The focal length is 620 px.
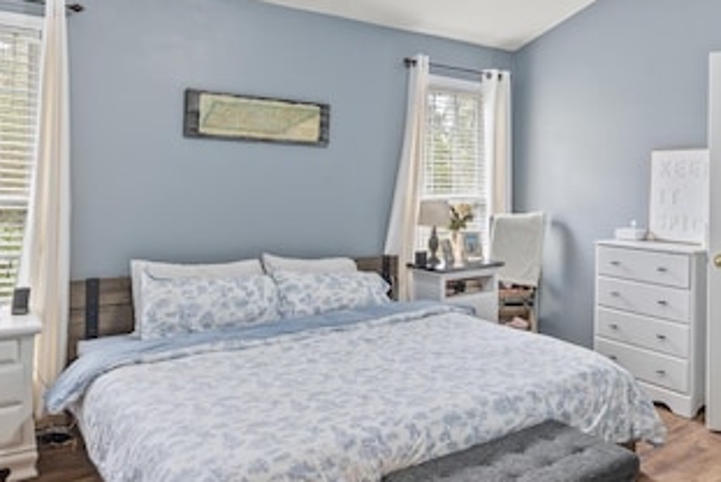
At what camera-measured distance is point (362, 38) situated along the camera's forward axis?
4386mm

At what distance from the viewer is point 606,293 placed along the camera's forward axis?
4035 millimetres

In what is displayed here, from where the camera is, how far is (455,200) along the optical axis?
16.2 ft

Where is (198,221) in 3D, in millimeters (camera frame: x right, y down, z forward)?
(-935, -132, 3990)

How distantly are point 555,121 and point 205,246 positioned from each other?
2786 millimetres

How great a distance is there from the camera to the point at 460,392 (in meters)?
2.37

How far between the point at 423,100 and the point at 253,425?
2975 mm

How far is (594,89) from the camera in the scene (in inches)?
173

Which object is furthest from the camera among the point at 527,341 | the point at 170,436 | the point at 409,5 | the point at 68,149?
the point at 409,5

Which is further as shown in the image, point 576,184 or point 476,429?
point 576,184

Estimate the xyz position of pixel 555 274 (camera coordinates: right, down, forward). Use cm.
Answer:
(161, 27, 485)

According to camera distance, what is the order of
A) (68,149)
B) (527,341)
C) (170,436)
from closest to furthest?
(170,436)
(527,341)
(68,149)

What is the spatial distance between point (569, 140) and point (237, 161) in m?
2.47

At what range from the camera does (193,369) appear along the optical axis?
2.81 m

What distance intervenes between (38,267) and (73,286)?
21 cm

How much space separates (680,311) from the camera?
11.4 ft

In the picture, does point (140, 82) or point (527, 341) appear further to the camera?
point (140, 82)

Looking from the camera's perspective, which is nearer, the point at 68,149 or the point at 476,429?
the point at 476,429

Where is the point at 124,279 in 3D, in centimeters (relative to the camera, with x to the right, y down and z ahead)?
(-128, 20, 379)

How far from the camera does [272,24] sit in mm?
4100

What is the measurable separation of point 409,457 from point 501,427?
0.40 metres

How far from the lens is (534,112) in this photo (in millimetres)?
4959

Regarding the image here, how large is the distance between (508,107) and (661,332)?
2289 mm
